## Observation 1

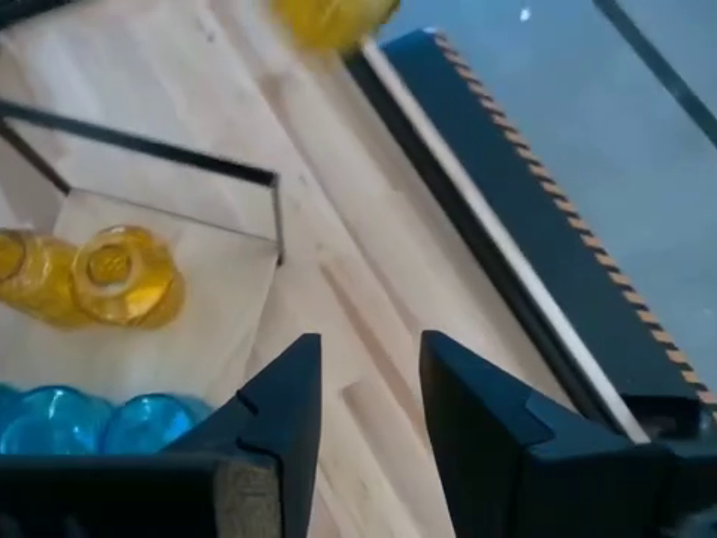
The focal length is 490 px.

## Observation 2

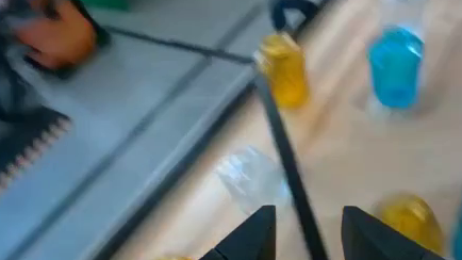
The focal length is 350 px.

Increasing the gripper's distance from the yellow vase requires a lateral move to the left.
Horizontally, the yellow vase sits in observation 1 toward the left.
